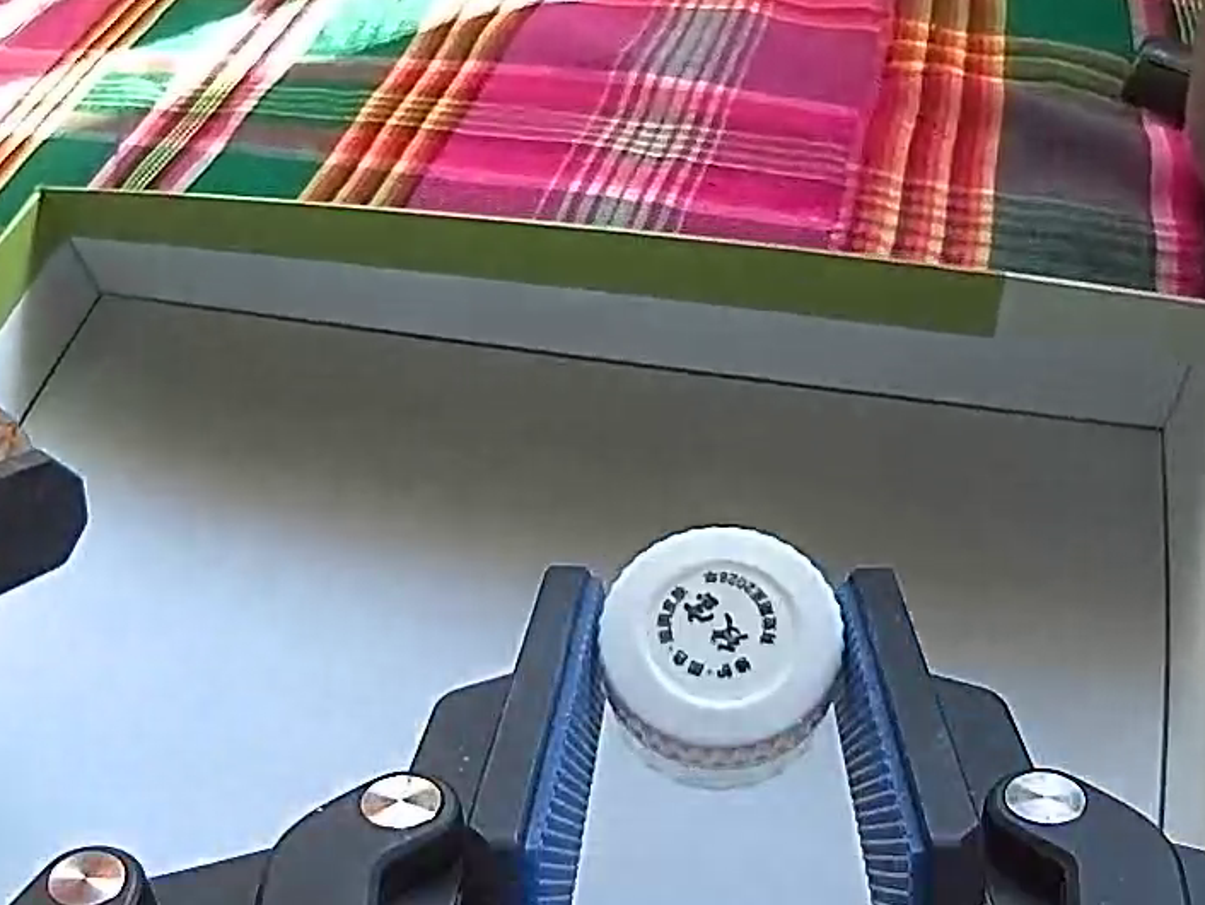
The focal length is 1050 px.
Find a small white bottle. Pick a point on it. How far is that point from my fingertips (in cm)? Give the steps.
Where the fingertips would meet: at (716, 627), depth ≈ 12.9 cm
Small white bottle: at (719, 661), depth ≈ 10.8 cm
Ahead = object depth − fingertip depth = 10.8 − 12.9 = -2.1 cm
Right of the fingertips ≈ 0.0 cm
Down from the fingertips ≈ -0.2 cm
Distance = √(ahead² + right² + down²) = √((-2.1)² + 0.0² + (-0.2)²) = 2.1 cm
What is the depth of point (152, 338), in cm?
21.3
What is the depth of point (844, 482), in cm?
17.9
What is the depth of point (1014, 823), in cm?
7.6
